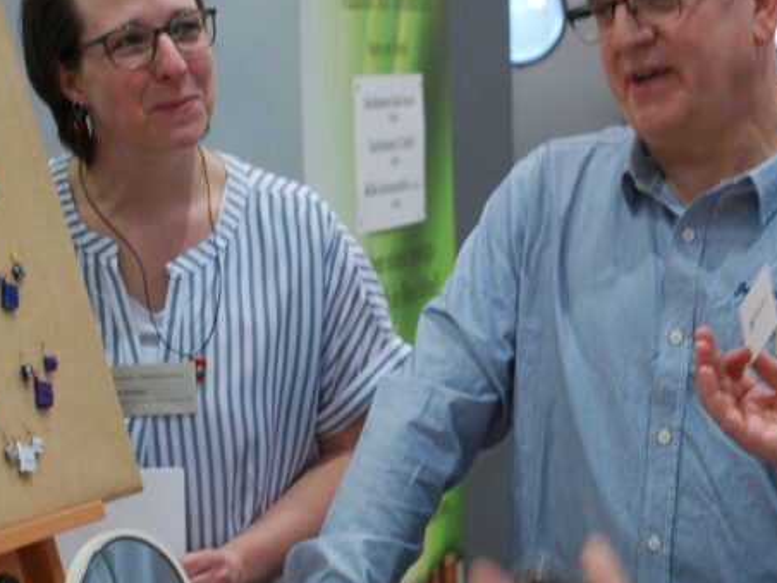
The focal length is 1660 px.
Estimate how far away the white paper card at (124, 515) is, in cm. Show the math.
Opposite edges: (55, 538), (187, 538)
Physical size ≈ 16.9 cm
Apparent size = 187 − 55 = 132 px
Distance = focal length × physical size ÷ apparent size = 1660 × 16.9 ÷ 132 = 212.5 cm
